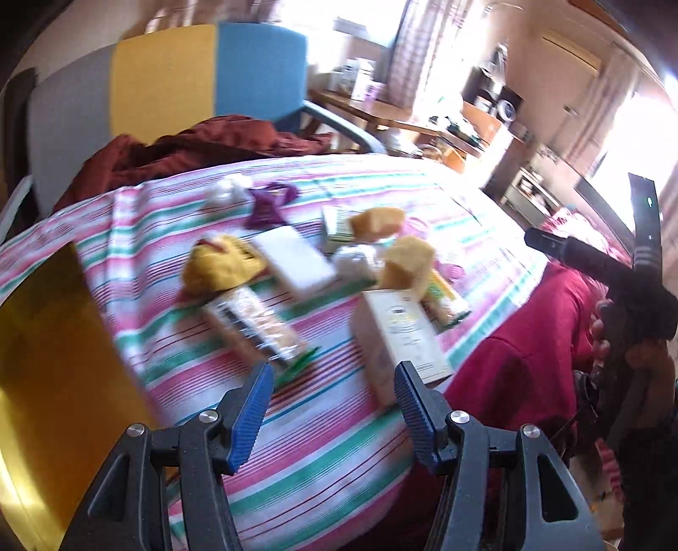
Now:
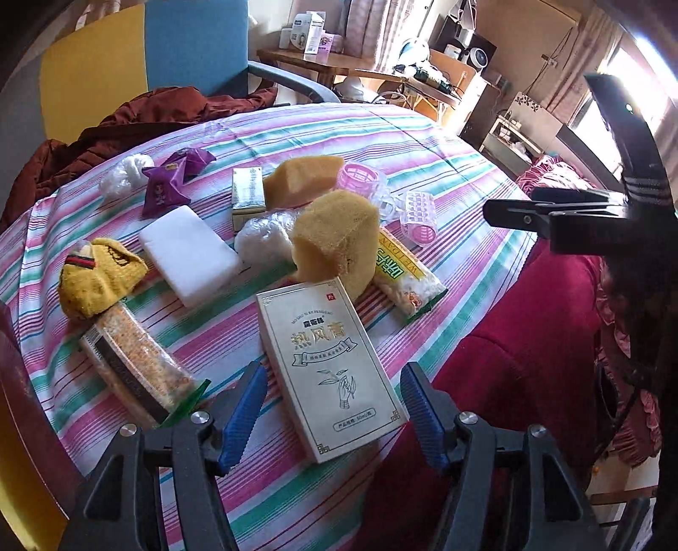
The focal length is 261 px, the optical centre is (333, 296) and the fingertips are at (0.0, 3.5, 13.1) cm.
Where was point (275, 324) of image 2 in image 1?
[377, 309]
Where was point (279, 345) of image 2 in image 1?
[380, 320]
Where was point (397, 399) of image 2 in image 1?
[446, 363]
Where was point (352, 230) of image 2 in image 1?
[422, 261]
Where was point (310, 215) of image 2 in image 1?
[395, 247]
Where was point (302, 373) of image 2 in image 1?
[394, 337]
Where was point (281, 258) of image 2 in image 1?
[363, 276]
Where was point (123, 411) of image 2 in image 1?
[241, 365]
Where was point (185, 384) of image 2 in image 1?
[302, 347]
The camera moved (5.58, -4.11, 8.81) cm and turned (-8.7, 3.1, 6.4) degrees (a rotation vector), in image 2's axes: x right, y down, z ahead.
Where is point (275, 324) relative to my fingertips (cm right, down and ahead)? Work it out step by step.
In image 1: (377, 309)
Lens distortion: small
Corrected for the turn = (377, 309) rotated by (8.7, -3.1, -6.4) degrees = (362, 265)
Shift in x = 362 − 275 = 87 px
Pixels from centre = 362 − 333 = 29 px
Depth = (focal length × move right − pixels from centre × move ahead) / shift = (261 × 5.58 − 29 × 8.81) / 87 = (1456.38 − 255.49) / 87 = 1200.89 / 87 = 13.8 cm
Right of the camera = (x − centre x) × depth / focal length = (275 − 333) × 13.8 / 261 = -3.1 cm
Down from the camera = (y − centre y) × depth / focal length = (324 − 296) × 13.8 / 261 = 1.5 cm
Offset = (right, down, depth) − fingertips = (-3.1, 1.5, 13.8) − (0.0, 3.5, 13.1) = (-3.1, -2.0, 0.7) cm
Would closing now pinch that exact spot? maybe
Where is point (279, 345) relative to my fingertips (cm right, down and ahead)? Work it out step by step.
In image 1: (380, 320)
Lens distortion: small
Corrected for the turn = (380, 320) rotated by (8.7, -3.1, -6.4) degrees = (366, 276)
Shift in x = 366 − 279 = 87 px
Pixels from centre = 366 − 333 = 33 px
Depth = (focal length × move right − pixels from centre × move ahead) / shift = (261 × 5.58 − 33 × 8.81) / 87 = (1456.38 − 290.73) / 87 = 1165.65 / 87 = 13.4 cm
Right of the camera ≈ -2.9 cm
Down from the camera ≈ 2.6 cm
Offset = (right, down, depth) − fingertips = (-2.9, 2.6, 13.4) − (0.0, 3.5, 13.1) = (-2.9, -0.9, 0.3) cm
Would closing now pinch that exact spot? maybe
